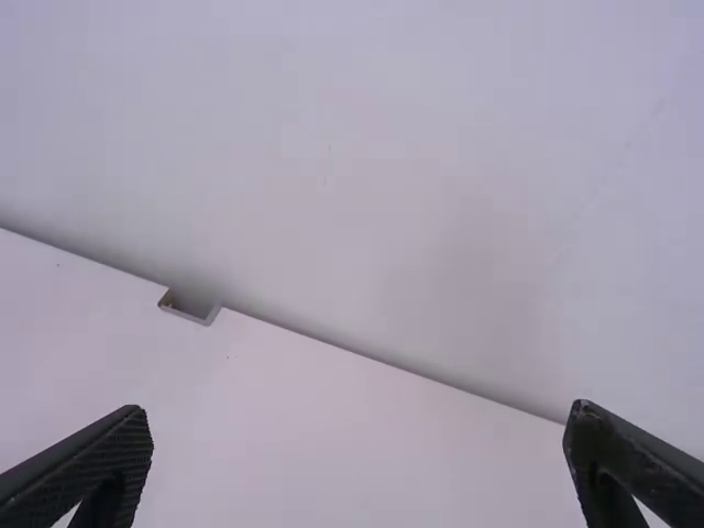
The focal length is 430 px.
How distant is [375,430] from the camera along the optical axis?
0.441 m

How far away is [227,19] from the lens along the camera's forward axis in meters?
0.312

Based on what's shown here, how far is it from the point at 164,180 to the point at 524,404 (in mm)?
471

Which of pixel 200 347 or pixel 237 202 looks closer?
pixel 237 202

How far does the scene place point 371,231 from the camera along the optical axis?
40.3cm

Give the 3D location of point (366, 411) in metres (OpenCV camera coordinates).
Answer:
(0.014, 0.150, 0.454)

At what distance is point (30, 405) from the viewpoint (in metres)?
0.381

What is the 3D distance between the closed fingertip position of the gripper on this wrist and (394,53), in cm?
27.6

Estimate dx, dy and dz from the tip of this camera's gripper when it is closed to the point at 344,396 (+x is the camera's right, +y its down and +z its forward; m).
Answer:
(-0.010, 0.101, 0.365)

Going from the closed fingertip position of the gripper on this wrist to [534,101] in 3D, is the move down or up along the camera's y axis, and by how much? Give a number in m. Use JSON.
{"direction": "up", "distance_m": 0.150}

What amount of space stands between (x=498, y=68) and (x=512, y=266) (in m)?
0.173

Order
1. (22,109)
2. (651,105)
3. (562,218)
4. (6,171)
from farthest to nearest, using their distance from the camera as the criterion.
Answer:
(6,171)
(22,109)
(562,218)
(651,105)

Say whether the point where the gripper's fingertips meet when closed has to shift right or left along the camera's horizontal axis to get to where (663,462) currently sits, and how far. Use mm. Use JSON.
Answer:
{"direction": "right", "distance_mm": 47}

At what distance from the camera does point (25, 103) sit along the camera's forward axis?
408mm

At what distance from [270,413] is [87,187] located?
310mm

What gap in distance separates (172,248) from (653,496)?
0.496 metres

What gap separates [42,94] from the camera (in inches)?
15.62

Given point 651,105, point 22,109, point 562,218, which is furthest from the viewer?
point 22,109

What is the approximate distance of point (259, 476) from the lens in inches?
15.16

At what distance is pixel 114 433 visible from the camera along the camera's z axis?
0.082 meters

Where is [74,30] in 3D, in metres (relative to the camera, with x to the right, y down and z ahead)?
(-0.227, -0.194, 0.348)

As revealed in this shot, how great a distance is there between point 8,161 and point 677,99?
24.14 inches

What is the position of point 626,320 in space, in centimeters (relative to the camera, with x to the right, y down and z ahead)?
(25.3, 4.8, 39.6)

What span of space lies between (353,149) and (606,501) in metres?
0.311

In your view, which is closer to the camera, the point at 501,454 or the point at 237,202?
the point at 237,202

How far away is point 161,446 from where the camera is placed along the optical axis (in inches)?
15.09

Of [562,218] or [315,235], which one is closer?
[562,218]
